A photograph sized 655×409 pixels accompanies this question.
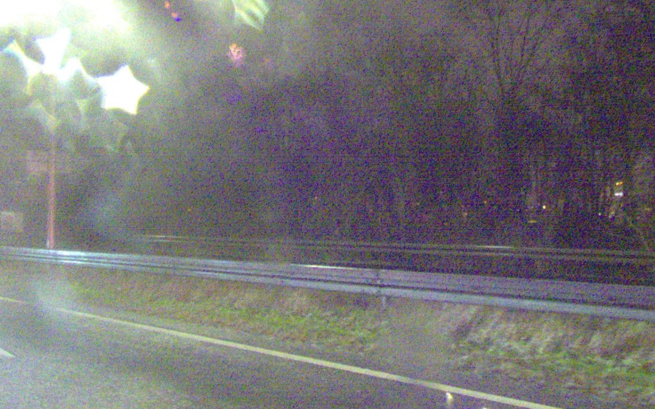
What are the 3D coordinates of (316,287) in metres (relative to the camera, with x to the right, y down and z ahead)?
(-0.13, 1.03, 7.80)

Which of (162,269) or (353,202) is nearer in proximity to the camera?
(162,269)

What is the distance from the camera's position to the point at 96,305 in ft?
30.6

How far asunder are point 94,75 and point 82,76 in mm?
990

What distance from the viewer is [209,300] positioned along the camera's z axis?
8867 mm

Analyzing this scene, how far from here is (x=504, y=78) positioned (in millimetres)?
41440

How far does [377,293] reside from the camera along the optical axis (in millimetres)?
7175

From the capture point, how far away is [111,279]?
11.6 metres

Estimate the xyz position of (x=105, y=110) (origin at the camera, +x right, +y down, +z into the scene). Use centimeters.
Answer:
(-2249, -927, 6089)

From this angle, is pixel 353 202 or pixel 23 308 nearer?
pixel 23 308

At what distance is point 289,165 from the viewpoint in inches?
2452

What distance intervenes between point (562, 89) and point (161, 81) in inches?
1380

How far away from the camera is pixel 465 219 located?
21.8 meters

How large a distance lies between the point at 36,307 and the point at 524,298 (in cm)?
721

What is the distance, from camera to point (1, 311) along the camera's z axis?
9.10 metres

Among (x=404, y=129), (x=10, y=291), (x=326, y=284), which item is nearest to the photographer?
(x=326, y=284)

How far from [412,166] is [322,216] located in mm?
5429

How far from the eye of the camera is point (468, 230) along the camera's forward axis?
2090 centimetres

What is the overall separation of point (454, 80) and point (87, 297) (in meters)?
17.9

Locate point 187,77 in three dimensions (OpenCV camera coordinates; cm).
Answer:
(-898, -794, 3879)

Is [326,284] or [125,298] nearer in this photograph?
[326,284]

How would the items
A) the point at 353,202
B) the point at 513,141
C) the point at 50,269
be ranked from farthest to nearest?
the point at 513,141 > the point at 353,202 > the point at 50,269

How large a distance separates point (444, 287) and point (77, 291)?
7.14m
